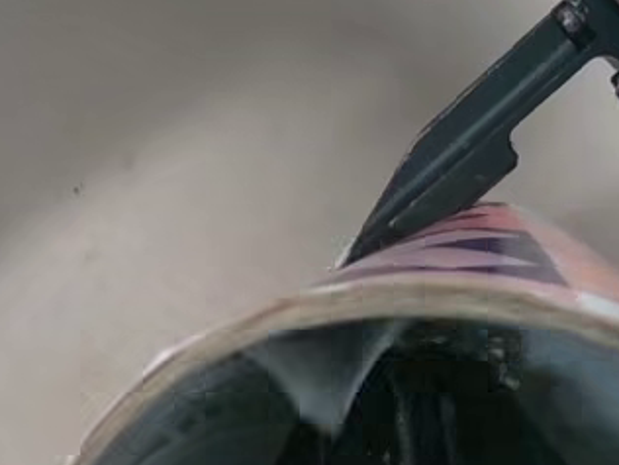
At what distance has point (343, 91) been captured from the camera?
0.215 m

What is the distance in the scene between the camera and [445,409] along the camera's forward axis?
0.074 metres

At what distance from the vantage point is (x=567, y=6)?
0.122 metres

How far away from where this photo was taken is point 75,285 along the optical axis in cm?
18.4

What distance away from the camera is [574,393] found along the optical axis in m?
0.084

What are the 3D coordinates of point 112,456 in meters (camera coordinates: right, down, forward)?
(-0.017, 0.020, 0.067)

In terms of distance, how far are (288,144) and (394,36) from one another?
4.7 cm

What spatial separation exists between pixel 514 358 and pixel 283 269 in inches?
4.61

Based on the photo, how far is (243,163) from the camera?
0.663 feet

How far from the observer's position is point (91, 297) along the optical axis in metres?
0.184

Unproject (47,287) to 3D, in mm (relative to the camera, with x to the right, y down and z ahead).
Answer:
(-61, 13, 182)

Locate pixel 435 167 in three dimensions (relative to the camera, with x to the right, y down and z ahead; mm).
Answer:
(21, -11, 129)

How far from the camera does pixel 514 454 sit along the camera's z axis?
0.069 metres

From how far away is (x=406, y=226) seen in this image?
0.131 meters

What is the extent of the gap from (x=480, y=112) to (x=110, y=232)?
0.328 feet
